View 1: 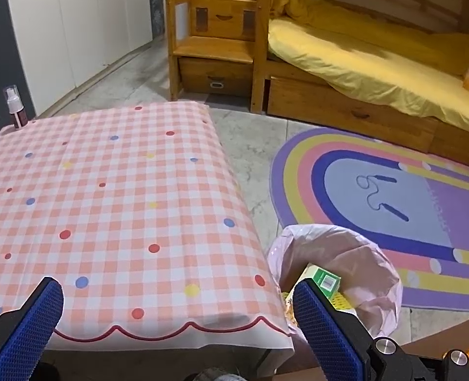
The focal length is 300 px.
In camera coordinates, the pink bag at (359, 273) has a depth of 588 mm.
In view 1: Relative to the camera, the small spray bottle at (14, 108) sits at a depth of 482 mm.
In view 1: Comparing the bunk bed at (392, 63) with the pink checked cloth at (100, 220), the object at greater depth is the bunk bed.
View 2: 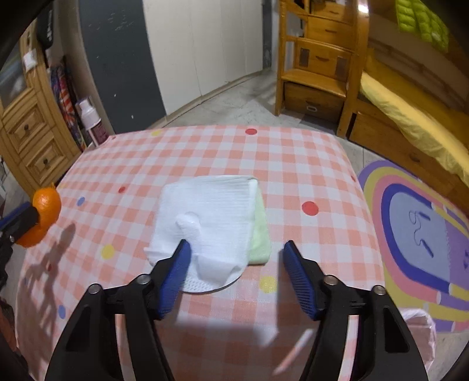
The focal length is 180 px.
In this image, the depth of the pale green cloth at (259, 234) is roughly 130 mm.
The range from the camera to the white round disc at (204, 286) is 106 mm.
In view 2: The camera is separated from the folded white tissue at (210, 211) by 130 mm.
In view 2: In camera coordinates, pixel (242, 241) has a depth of 116 mm.
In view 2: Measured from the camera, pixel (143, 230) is 140 mm away.
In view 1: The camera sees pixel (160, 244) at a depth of 329 mm.
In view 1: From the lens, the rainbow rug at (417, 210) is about 1066 mm away.
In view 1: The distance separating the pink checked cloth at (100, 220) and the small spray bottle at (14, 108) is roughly 376 mm.
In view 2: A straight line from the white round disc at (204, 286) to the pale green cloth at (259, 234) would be 54 mm long.
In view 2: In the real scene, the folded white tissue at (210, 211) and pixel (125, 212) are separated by 92 mm, point to point.
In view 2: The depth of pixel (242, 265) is 107 mm.
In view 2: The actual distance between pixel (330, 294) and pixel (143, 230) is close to 144 mm.
